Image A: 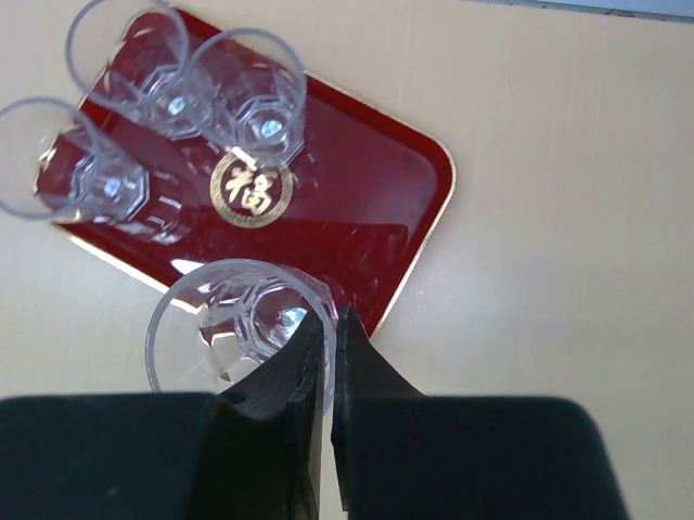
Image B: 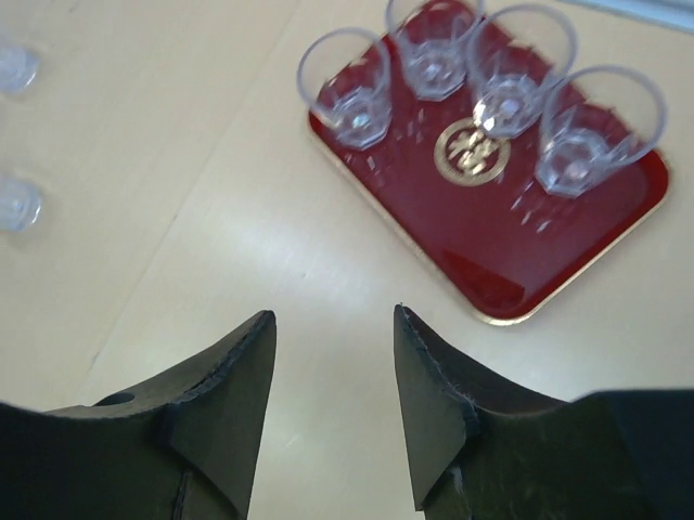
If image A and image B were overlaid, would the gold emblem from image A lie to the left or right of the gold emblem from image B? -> left
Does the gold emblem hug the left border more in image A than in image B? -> yes
